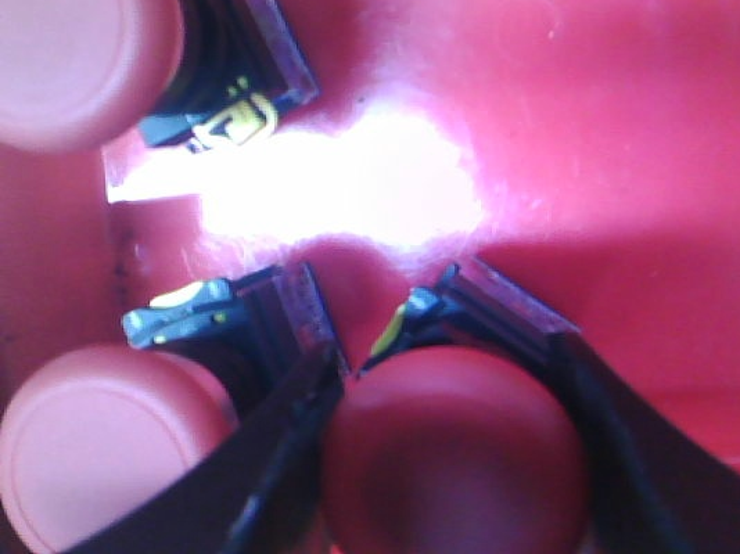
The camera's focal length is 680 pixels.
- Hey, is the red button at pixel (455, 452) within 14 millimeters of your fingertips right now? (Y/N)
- N
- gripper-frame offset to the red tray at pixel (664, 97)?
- right 50 millimeters; up 38 millimeters; forward 65 millimeters
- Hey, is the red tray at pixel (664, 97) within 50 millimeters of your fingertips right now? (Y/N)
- N
